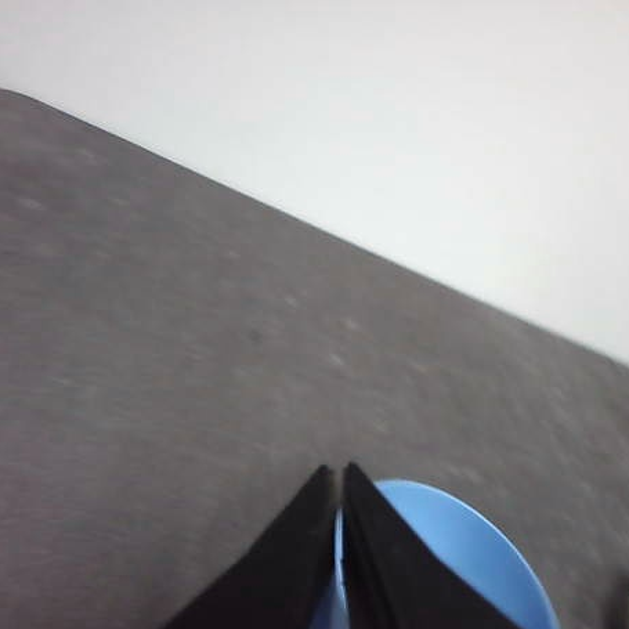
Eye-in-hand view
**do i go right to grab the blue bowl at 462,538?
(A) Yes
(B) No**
(A) Yes

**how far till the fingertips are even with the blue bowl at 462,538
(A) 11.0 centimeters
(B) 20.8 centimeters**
(B) 20.8 centimeters

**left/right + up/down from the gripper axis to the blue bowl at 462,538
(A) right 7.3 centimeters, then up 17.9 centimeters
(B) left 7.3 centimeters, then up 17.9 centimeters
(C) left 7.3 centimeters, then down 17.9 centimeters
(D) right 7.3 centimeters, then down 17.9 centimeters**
(D) right 7.3 centimeters, then down 17.9 centimeters

